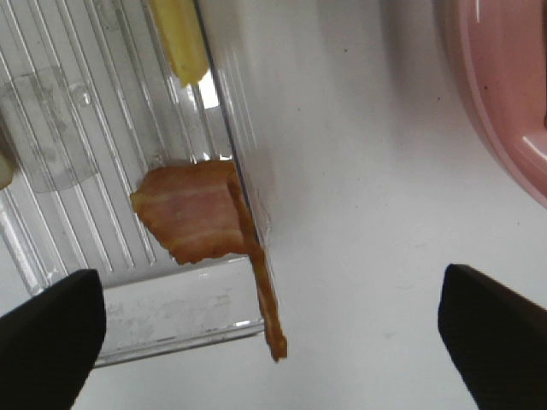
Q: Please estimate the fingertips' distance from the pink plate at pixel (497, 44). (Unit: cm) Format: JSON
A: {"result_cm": 14.0}
